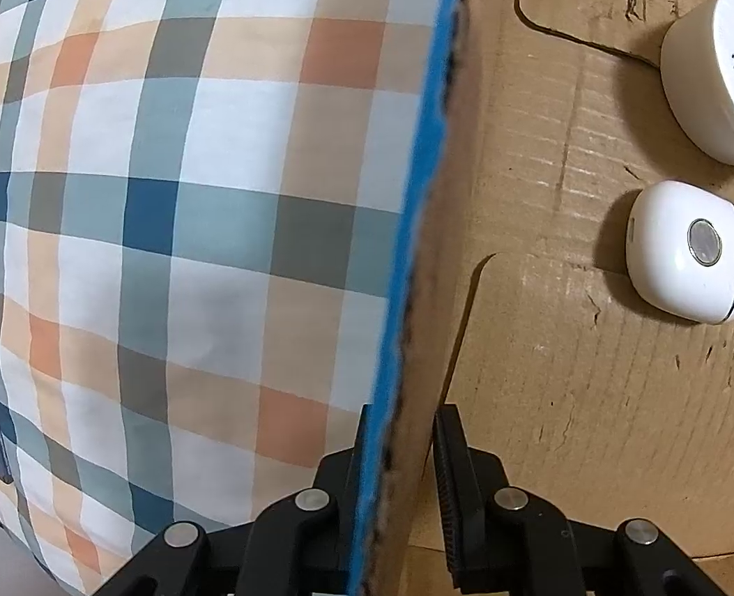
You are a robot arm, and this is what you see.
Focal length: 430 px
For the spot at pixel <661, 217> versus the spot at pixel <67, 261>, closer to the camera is the spot at pixel <661, 217>.
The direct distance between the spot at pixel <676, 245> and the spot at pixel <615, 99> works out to 5.9 centimeters.
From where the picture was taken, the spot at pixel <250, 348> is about 16.1 centimeters away.
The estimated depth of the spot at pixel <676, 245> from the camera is 10.6 centimeters.
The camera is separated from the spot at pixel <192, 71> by 14.9 centimeters.
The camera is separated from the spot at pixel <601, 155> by 12.7 centimeters.
